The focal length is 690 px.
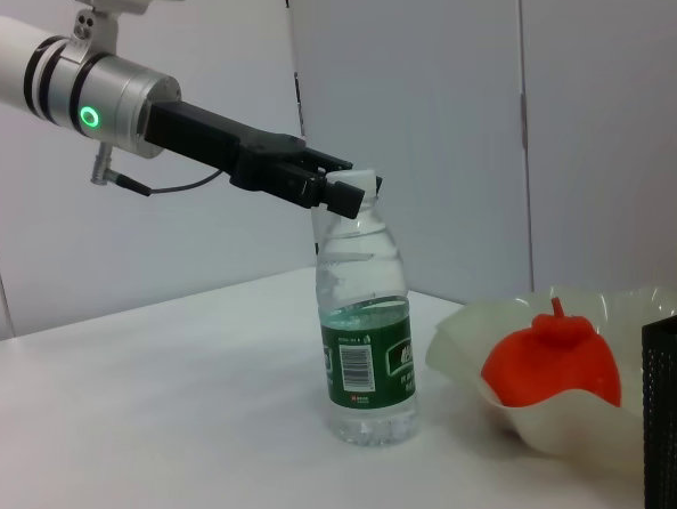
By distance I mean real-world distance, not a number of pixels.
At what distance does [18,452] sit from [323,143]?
536mm

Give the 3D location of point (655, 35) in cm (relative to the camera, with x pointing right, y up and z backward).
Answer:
(22.0, 15.2, -48.6)

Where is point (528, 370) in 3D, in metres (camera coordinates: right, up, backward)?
(0.116, -0.071, -0.423)

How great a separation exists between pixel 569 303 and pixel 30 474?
40.7cm

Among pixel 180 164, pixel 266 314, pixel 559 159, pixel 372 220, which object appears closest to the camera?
pixel 372 220

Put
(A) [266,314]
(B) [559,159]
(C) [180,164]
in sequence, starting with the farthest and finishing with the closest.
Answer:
(C) [180,164], (A) [266,314], (B) [559,159]

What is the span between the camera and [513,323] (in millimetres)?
526

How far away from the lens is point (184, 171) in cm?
87.7

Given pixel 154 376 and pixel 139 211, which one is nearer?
pixel 154 376

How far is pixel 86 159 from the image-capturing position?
2.690ft

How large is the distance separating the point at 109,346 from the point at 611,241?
0.497 m

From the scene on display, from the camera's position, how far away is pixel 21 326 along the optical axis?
814 mm

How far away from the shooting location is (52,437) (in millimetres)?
521

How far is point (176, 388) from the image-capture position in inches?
23.17

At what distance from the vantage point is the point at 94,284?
2.779ft

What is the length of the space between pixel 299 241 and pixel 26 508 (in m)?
0.587

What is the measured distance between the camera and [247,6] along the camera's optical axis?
0.881 meters

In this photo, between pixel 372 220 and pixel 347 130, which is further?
pixel 347 130

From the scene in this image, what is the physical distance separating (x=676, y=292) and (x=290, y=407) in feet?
0.981

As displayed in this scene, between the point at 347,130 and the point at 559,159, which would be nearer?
the point at 559,159

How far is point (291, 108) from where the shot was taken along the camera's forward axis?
3.050 feet

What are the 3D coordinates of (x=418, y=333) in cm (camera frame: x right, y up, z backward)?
(7.7, -7.6, -65.9)

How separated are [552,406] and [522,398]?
0.152 feet
